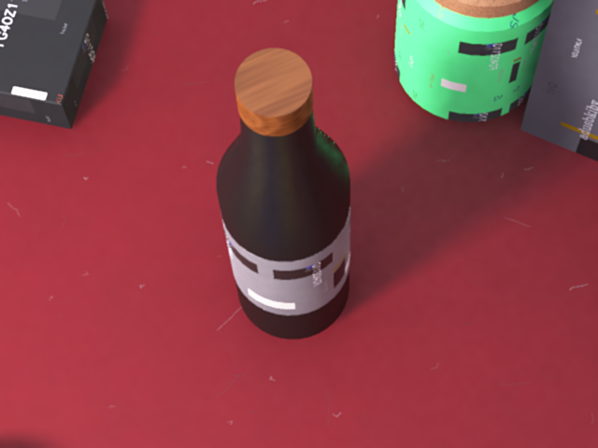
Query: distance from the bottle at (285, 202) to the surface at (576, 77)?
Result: 19.5 centimeters
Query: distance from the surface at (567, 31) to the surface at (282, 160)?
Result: 18.4 centimeters
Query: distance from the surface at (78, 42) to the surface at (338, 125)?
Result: 15.2 centimeters
